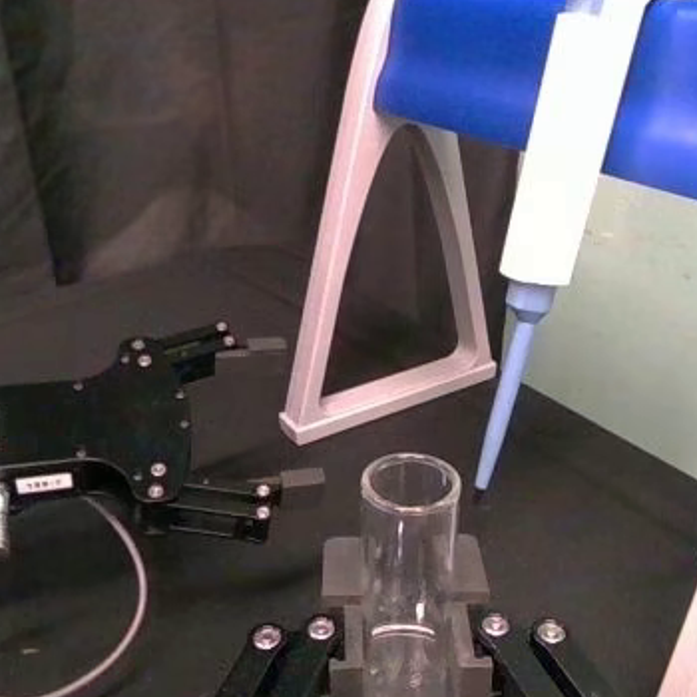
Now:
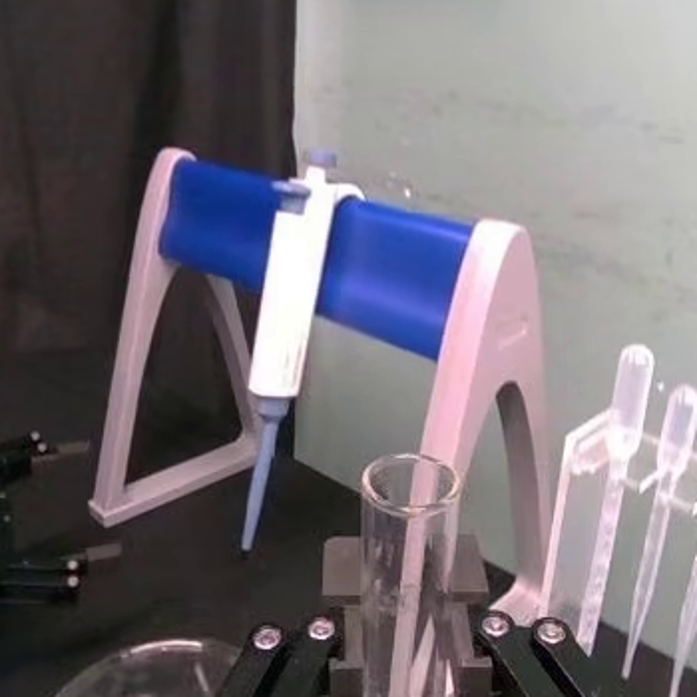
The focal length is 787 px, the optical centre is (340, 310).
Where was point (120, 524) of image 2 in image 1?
[315, 443]
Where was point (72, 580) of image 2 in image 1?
[262, 510]
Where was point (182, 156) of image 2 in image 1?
out of view
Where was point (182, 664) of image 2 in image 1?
hidden
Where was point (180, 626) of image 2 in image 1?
hidden
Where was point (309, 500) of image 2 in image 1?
[543, 433]
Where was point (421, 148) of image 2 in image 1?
hidden
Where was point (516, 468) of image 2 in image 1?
out of view
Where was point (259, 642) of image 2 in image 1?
on the gripper
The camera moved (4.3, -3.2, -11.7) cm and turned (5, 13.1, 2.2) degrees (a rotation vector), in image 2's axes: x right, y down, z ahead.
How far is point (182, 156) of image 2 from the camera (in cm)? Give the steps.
Same point in image 1: out of view, so can't triangulate
Depth by eye ≈ 55.3 cm
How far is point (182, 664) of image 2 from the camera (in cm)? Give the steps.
Same point in image 1: hidden, so can't triangulate
Depth by eye ≈ 32.3 cm
